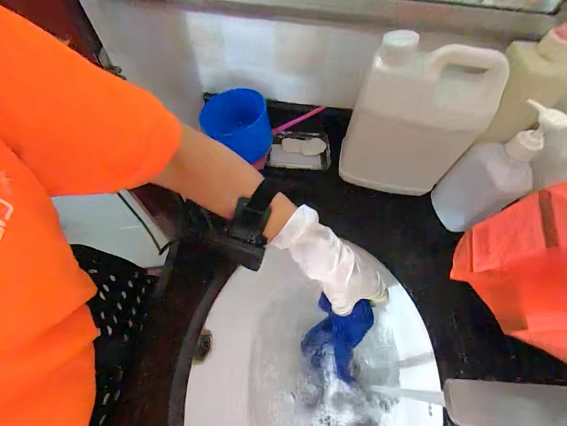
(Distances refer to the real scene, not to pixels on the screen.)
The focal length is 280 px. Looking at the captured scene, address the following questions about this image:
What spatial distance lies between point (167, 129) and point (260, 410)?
41.2 centimetres

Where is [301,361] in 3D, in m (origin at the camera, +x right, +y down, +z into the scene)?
(0.029, 0.239, 0.442)

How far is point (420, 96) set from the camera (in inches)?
12.88

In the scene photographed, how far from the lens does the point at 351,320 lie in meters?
0.451

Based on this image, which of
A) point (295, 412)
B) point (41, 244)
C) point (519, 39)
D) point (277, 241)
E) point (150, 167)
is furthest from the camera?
point (295, 412)

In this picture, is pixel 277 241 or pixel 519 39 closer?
pixel 277 241

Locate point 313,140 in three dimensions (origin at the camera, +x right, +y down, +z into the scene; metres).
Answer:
(0.056, -0.135, 0.512)

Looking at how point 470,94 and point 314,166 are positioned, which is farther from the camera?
point 314,166

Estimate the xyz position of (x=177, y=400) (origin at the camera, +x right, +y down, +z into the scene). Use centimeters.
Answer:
(-13.6, 24.1, 35.5)

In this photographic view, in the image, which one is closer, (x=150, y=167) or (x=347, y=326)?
(x=150, y=167)

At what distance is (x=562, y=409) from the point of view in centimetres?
22.1

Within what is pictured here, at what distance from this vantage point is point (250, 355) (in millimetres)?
447

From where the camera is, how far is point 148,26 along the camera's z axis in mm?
437

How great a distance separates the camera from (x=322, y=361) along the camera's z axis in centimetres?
43.9

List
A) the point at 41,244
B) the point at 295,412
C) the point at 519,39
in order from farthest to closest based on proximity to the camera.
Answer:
the point at 295,412 > the point at 519,39 > the point at 41,244

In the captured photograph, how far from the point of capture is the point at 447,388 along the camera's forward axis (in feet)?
0.773

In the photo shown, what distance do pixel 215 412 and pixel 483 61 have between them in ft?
1.873

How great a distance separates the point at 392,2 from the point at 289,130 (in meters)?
0.233

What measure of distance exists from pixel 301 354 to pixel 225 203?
0.973ft

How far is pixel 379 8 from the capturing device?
0.355 metres

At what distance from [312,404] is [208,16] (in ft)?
1.896

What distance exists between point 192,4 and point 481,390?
1.756 feet

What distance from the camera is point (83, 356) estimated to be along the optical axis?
25.8cm
